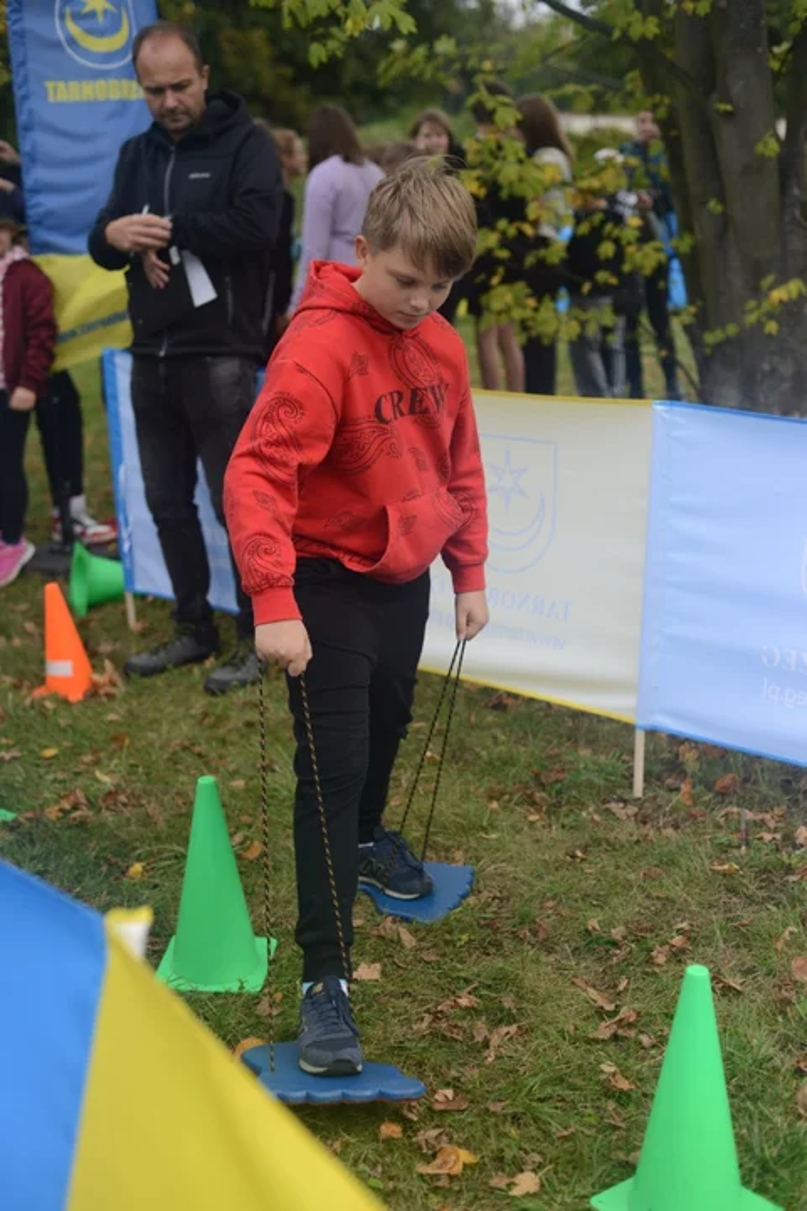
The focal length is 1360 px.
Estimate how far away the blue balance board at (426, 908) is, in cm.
423.4
